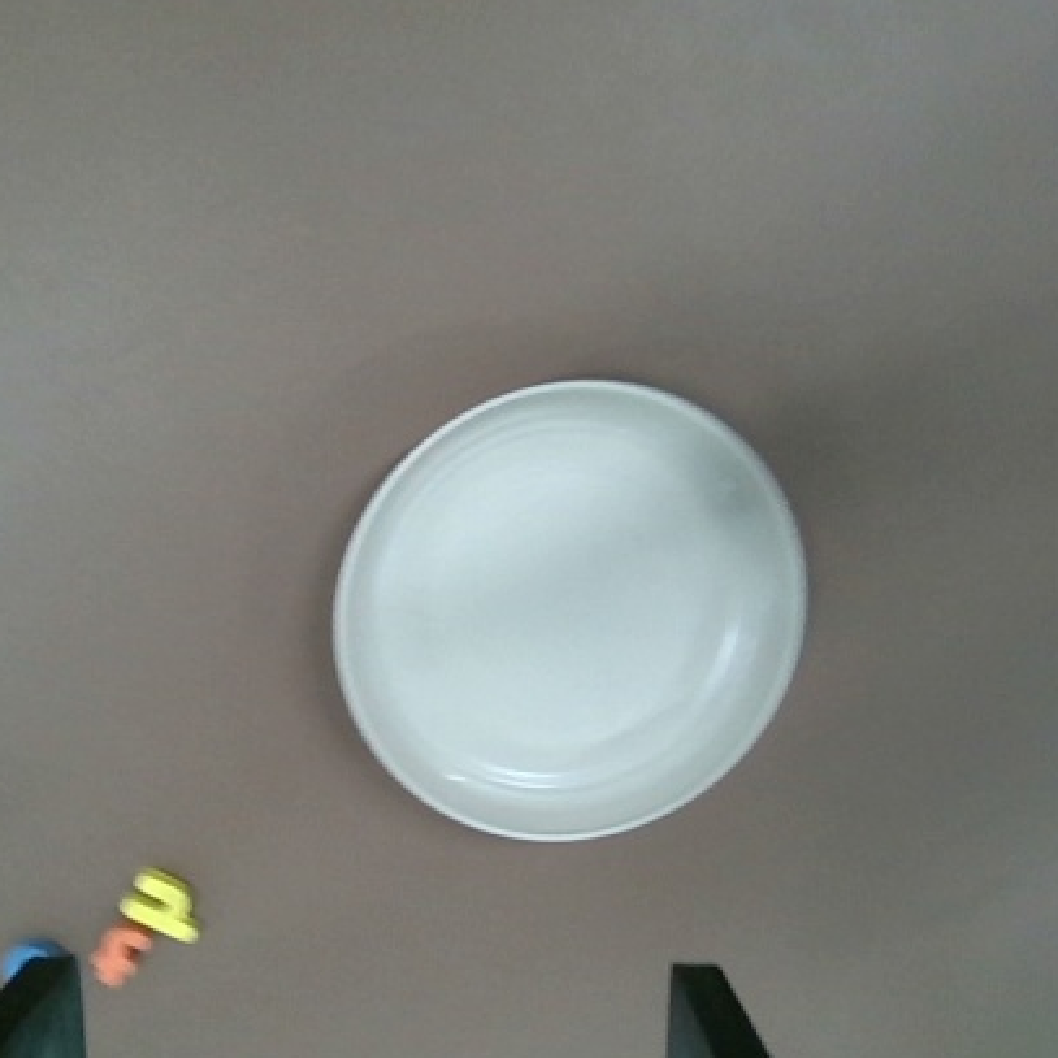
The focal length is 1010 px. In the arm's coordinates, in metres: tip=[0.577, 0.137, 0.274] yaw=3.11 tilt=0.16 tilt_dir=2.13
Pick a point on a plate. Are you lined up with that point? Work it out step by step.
Plate: pixel (575, 591)
Spot straight below the gripper: (360, 611)
Offset right in the image ~ 0.093 m
Offset up in the image ~ 0.003 m
Image right, in the arm's axes = (cos(yaw), sin(yaw)) = (cos(3.11), sin(3.11)) = (-1.000, 0.032)
Image up, in the arm's axes = (-sin(yaw), cos(yaw)) = (-0.032, -1.000)
Move = offset right * image right + offset up * image up = 0.093 * (-1.000, 0.032) + 0.003 * (-0.032, -1.000) = (-0.093, 0.000) m
Target = tip + move = (0.577, 0.137) + (-0.093, 0.000) = (0.484, 0.137) m
Distance to move = sqrt((-0.093)**2 + 0.000**2) = 0.093 m
Lined up (within 0.02 m)? 0.093 >= 0.02, so no
